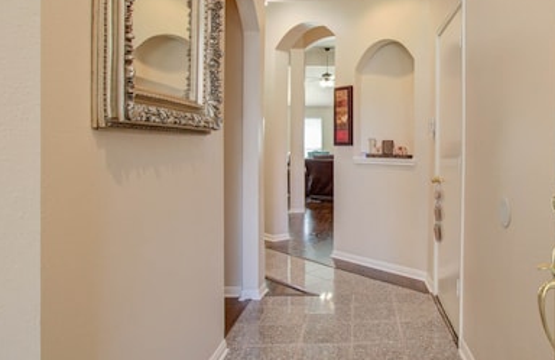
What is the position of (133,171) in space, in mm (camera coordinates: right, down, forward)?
(-473, -36, 1399)

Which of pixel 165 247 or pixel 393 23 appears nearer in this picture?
pixel 165 247

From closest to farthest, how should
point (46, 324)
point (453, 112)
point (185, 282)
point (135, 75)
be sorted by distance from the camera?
point (46, 324), point (135, 75), point (185, 282), point (453, 112)

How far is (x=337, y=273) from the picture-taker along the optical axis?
3.77 meters

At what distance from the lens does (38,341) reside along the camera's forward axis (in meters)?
0.81

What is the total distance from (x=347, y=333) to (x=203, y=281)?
1094mm

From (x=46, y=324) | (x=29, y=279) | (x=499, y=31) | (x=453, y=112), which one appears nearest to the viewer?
(x=29, y=279)

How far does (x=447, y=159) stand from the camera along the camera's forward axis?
260 cm

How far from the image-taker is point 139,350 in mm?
1512

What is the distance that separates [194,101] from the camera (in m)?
1.77

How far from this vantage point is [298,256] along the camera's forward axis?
438 cm

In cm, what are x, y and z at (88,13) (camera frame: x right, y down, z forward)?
(-51, -46, 111)

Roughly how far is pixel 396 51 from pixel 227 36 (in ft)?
5.83

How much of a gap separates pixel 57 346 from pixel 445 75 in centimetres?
258

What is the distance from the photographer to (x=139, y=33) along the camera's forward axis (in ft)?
4.31

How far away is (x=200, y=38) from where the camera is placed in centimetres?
179

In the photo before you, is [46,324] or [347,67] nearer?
[46,324]

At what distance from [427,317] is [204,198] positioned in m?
1.80

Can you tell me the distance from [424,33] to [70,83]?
2.97m

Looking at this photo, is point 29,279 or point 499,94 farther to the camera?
point 499,94

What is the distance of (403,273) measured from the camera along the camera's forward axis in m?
3.61

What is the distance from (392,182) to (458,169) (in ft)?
4.63

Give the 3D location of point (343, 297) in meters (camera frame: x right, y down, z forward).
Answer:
(0.53, 0.91, 3.22)
